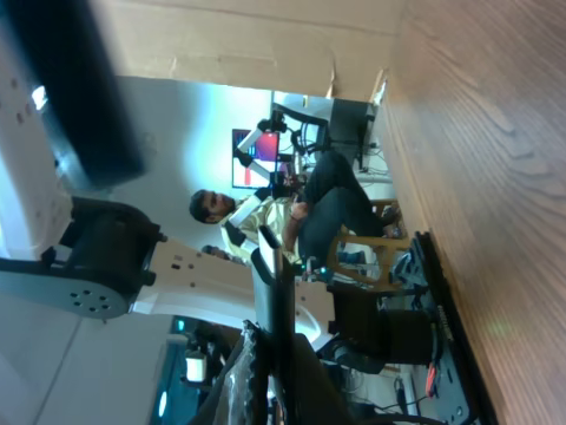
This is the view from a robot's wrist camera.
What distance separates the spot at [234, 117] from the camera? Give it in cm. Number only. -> 364.2
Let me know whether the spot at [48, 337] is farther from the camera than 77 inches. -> yes
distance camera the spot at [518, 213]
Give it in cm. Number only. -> 34.5
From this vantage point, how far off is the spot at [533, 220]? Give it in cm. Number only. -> 32.5
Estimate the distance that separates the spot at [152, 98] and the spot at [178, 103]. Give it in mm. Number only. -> 249
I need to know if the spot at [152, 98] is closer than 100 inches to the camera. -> no
